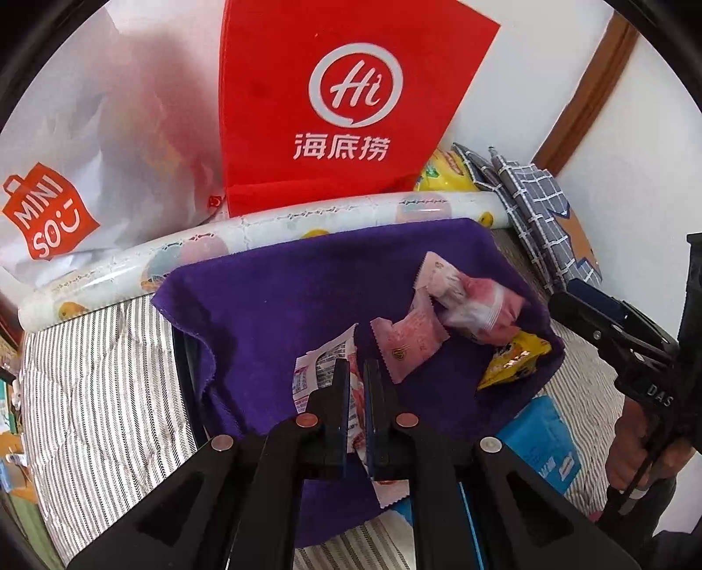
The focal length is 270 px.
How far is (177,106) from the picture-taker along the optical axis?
0.175 metres

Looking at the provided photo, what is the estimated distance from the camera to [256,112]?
6.60 inches

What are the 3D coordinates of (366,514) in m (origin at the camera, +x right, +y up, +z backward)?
(0.006, -0.125, -0.119)

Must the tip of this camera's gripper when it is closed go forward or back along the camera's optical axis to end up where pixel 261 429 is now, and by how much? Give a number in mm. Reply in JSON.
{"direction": "forward", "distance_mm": 32}

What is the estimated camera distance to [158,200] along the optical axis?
17.2 centimetres

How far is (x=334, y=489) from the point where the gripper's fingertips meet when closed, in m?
0.093

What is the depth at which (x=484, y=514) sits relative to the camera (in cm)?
4.5

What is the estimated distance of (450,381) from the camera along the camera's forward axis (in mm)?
216

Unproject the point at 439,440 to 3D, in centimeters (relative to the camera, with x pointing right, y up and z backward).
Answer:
(2.3, -4.0, -6.6)

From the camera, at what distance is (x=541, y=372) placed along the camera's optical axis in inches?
8.49

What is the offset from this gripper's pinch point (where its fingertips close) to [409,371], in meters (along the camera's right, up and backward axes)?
(0.042, -0.022, -0.074)

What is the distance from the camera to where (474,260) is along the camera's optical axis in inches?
11.77

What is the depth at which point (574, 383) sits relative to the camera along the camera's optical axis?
9.95 inches

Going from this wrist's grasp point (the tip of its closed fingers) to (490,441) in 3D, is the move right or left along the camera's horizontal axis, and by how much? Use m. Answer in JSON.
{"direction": "right", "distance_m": 0.040}

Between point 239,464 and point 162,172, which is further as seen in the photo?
point 162,172

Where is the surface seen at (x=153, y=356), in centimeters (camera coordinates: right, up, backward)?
(-16.5, -4.7, -17.1)

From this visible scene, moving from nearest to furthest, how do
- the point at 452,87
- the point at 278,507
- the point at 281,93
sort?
1. the point at 278,507
2. the point at 281,93
3. the point at 452,87

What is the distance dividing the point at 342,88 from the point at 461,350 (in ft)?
0.840

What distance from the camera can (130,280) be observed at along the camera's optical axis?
0.164 m

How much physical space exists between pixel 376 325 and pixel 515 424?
132 millimetres

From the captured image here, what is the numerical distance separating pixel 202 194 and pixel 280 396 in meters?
0.220

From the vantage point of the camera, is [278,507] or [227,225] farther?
[227,225]

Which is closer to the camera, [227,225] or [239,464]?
[239,464]

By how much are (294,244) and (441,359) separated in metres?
0.161

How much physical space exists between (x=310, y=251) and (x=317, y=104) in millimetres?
132

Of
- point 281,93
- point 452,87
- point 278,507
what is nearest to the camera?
point 278,507

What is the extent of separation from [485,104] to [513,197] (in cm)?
18.5
